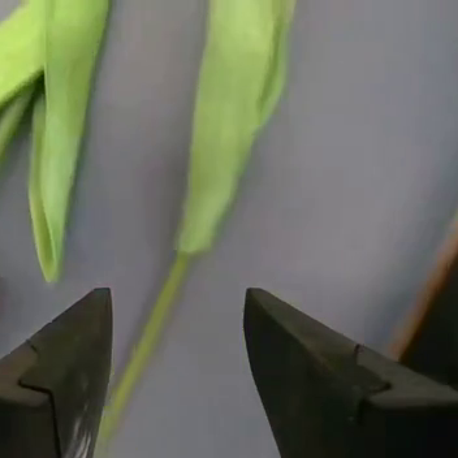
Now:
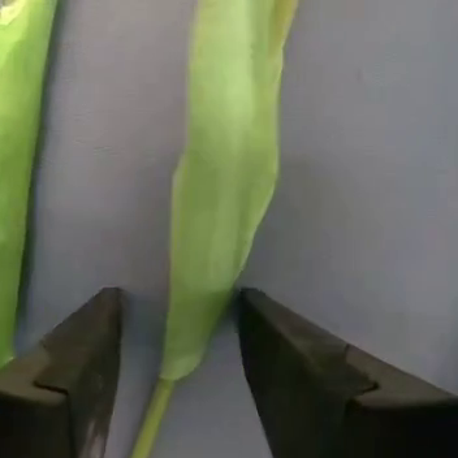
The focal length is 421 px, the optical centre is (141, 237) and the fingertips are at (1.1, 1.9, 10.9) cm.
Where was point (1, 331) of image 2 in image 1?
[61, 206]
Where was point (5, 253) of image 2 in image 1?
[69, 143]
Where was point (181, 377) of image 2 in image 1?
[197, 251]
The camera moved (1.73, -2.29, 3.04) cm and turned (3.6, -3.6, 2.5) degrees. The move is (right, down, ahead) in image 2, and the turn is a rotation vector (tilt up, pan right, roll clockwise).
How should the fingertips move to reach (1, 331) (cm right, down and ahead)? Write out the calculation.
In image 1: (61, 206)
Lens distortion: small
Corrected for the turn = (61, 206) rotated by (-3.6, 3.6, -2.5) degrees = (88, 236)
Parallax in y = 236 - 331 = -95 px
Pixels from centre = 236 - 237 = -1 px
Depth = (focal length * move down - pixels from centre * move ahead) / parallax = (421 * (-2.29) - (-1) * 3.04) / (-95) = (-964.09 - (-3.04)) / (-95) = -961.05 / (-95) = 10.1 cm
Right of the camera = (x - centre x) * depth / focal length = (1 - 141) * 10.1 / 421 = -3.4 cm
Down from the camera = (y - centre y) * depth / focal length = (331 - 237) * 10.1 / 421 = 2.3 cm
From the fingertips = (right, down, depth) - fingertips = (-3.4, 2.3, 10.1) - (1.1, 1.9, 10.9) = (-4.5, 0.4, -0.8) cm
Between the fingers? maybe
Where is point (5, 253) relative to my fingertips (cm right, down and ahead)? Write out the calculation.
In image 1: (69, 143)
Lens distortion: small
Corrected for the turn = (69, 143) rotated by (-3.6, 3.6, -2.5) degrees = (93, 174)
Parallax in x = 93 - 5 = 88 px
Pixels from centre = 93 - 141 = -48 px
Depth = (focal length * move right - pixels from centre * move ahead) / parallax = (421 * 1.73 - (-48) * 3.04) / 88 = (728.33 - (-145.92)) / 88 = 874.25 / 88 = 9.9 cm
Right of the camera = (x - centre x) * depth / focal length = (5 - 141) * 9.9 / 421 = -3.2 cm
Down from the camera = (y - centre y) * depth / focal length = (253 - 237) * 9.9 / 421 = 0.4 cm
From the fingertips = (right, down, depth) - fingertips = (-3.2, 0.4, 9.9) - (1.1, 1.9, 10.9) = (-4.3, -1.5, -1.0) cm
Between the fingers? maybe
